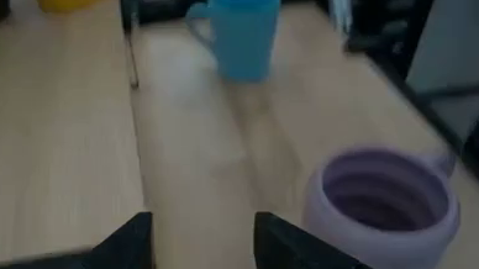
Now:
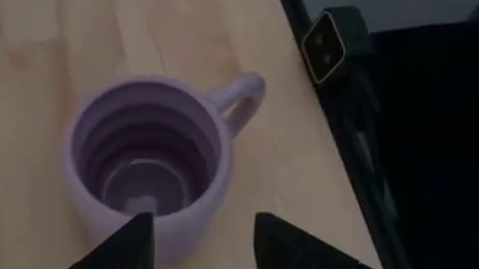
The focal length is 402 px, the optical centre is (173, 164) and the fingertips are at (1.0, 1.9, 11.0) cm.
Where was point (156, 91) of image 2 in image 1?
[372, 161]
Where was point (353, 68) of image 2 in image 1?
out of view
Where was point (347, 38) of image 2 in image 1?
out of view
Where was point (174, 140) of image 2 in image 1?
[395, 202]
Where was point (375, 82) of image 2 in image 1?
out of view
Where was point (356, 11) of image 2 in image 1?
out of view
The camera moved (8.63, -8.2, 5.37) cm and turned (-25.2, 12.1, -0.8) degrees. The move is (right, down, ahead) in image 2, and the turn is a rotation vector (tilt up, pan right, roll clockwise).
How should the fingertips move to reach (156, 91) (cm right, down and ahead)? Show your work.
Same point in image 1: (372, 161)
Lens distortion: small
Without the rotation = (372, 161) rotated by (25.2, -12.1, 0.8) degrees = (290, -19)
Disparity in x = 290 − 156 = 134 px
Pixels from centre = 290 − 173 = 117 px
Depth = (focal length × move right − pixels from centre × move ahead) / disparity = (402 × 8.63 − 117 × 5.37) / 134 = (3469.26 − 628.29) / 134 = 2840.97 / 134 = 21.2 cm
Right of the camera = (x − centre x) × depth / focal length = (156 − 173) × 21.2 / 402 = -0.9 cm
Down from the camera = (y − centre y) × depth / focal length = (91 − 164) × 21.2 / 402 = -3.8 cm
From the fingertips = (right, down, depth) − fingertips = (-0.9, -3.8, 21.2) − (1.0, 1.9, 11.0) = (-1.9, -5.7, 10.2) cm
Between the fingers? no
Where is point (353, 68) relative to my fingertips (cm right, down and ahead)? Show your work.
Same point in image 1: out of view, so can't triangulate
Depth ≈ 29.1 cm
Right of the camera ≈ 13.2 cm
Down from the camera ≈ -7.0 cm
From the fingertips = (right, down, depth) − fingertips = (13.2, -7.0, 29.1) − (1.0, 1.9, 11.0) = (12.2, -8.9, 18.1) cm
Between the fingers? no
